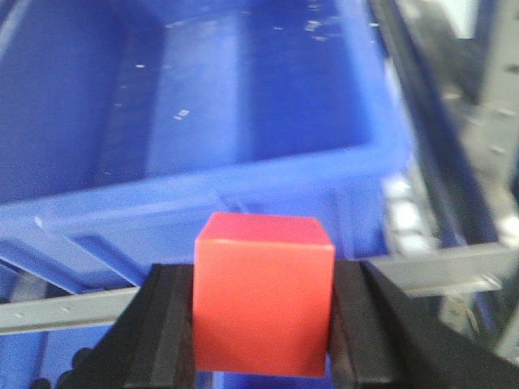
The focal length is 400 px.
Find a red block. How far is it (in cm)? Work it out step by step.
Location: (262, 292)
Edge pixels: (258, 374), (266, 215)
Span in pixels = √((266 − 258)² + (374 − 215)²) = 159 px
Real span ≈ 4.2 cm
Depth = focal length × real span ÷ span in pixels = 400 × 4.2 ÷ 159 = 10.6 cm
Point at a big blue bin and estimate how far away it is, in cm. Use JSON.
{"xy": [154, 115], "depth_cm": 54.6}
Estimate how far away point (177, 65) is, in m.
0.597
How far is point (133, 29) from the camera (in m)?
0.651
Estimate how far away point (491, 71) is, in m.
0.359
